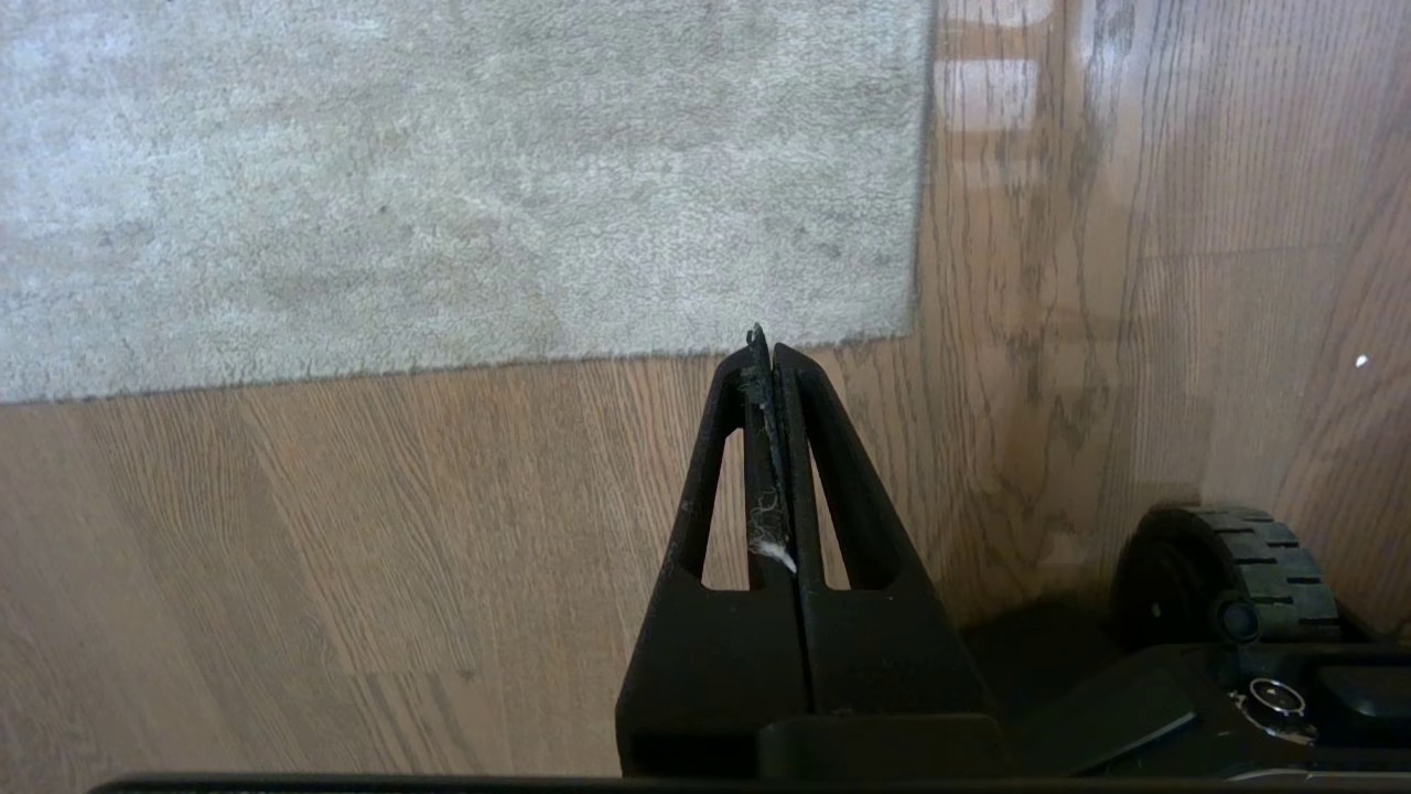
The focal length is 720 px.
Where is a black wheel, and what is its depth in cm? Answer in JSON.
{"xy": [1217, 582], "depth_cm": 44.7}
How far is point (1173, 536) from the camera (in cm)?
49.9
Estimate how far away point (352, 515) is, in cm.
56.1
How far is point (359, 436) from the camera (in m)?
0.531
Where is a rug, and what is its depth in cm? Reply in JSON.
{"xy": [365, 185], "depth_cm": 45.0}
